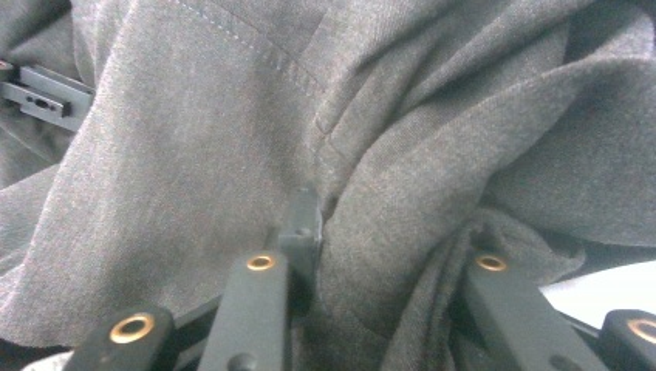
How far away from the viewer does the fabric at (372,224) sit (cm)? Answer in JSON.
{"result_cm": 7.4}
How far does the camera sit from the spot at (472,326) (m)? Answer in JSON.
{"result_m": 0.066}
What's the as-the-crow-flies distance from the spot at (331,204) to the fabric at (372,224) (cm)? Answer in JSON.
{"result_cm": 2.3}
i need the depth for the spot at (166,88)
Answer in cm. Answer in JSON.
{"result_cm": 10.7}
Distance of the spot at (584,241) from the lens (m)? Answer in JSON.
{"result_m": 0.078}
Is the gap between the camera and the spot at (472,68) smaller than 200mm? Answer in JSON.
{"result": true}
